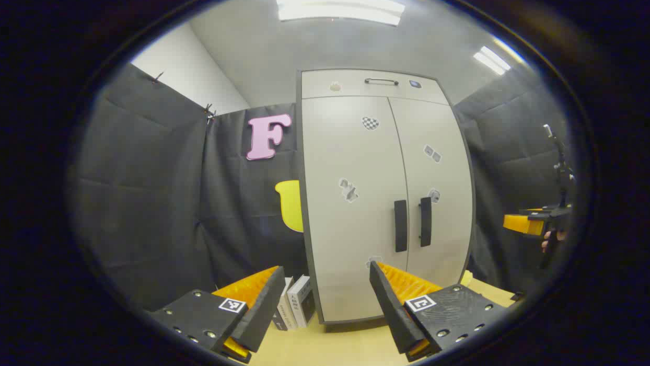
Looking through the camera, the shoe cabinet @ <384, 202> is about 0.388 meters away.
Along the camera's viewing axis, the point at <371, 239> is 0.381 meters out.
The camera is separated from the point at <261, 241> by 0.819 meters.
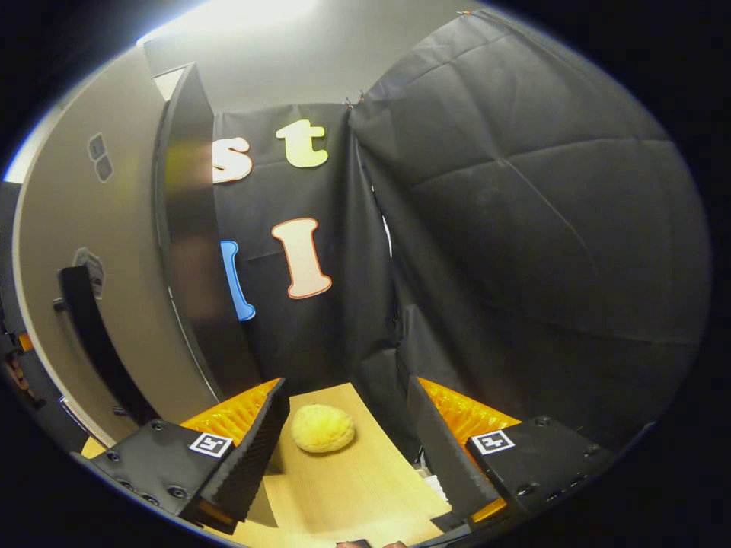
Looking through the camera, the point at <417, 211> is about 0.715 meters away.
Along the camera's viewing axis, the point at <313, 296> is 0.861 meters out.
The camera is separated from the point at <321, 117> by 0.875 meters.
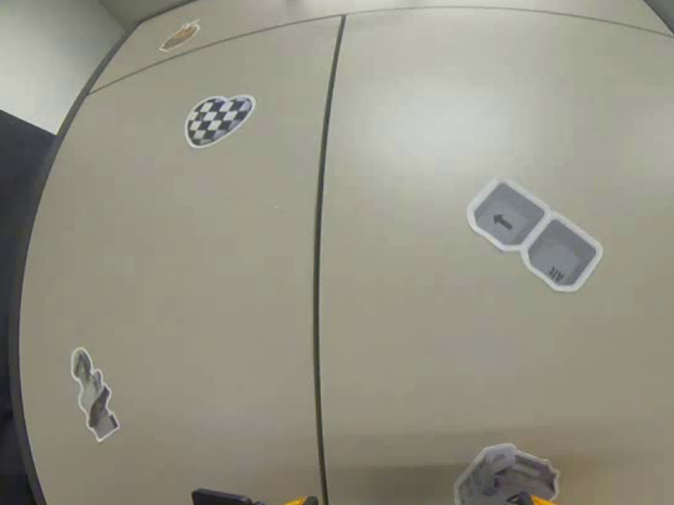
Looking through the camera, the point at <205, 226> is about 0.206 meters away.
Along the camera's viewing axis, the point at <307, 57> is 0.229 meters out.
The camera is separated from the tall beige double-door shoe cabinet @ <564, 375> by 0.138 meters.
